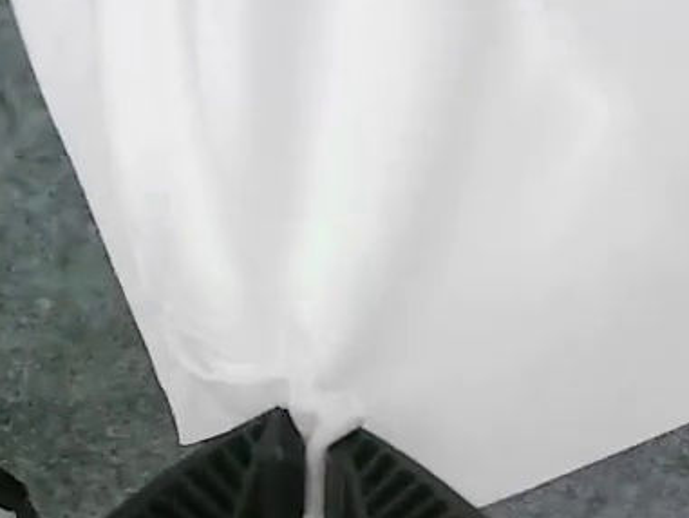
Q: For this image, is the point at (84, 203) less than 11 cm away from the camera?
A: nope
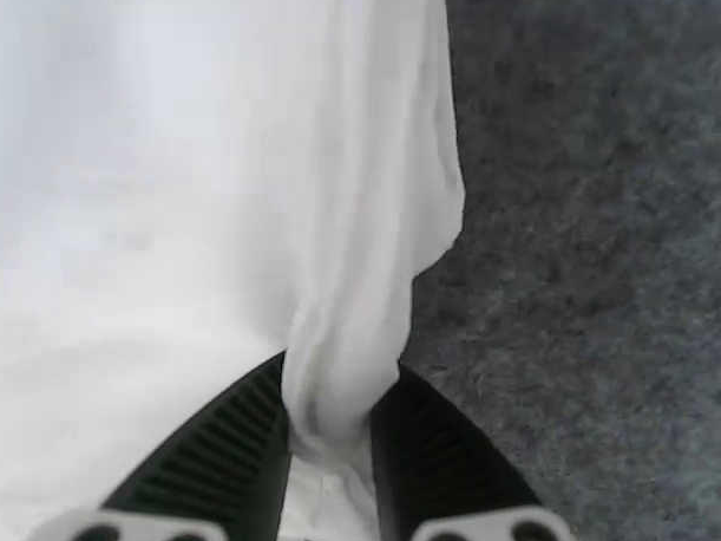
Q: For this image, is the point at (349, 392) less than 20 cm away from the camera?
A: yep
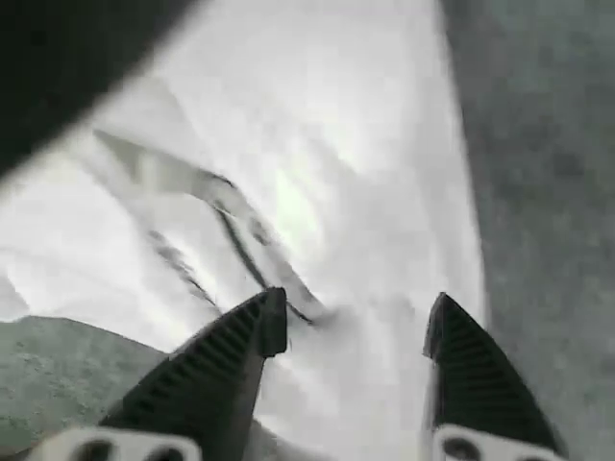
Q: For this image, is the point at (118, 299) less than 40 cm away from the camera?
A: yep
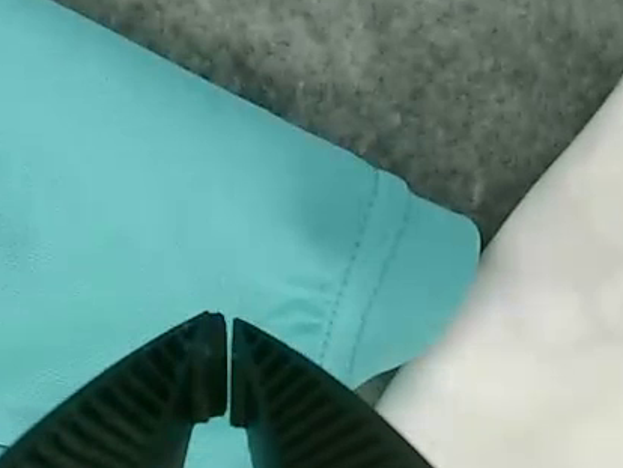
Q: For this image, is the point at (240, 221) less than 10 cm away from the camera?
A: nope
